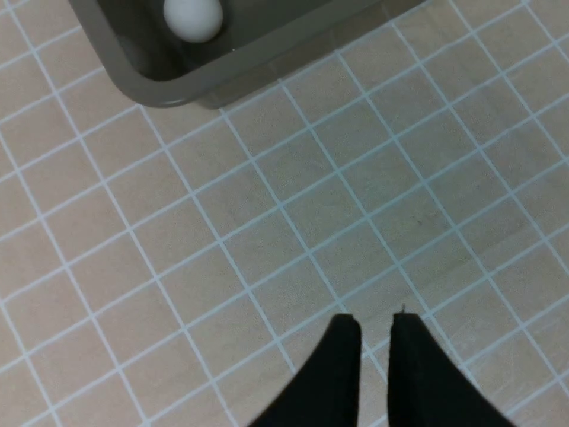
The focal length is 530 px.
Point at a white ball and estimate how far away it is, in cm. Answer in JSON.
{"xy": [200, 22], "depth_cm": 37.3}
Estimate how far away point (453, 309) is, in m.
0.362
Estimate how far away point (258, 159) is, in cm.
38.3
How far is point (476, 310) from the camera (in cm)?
36.2
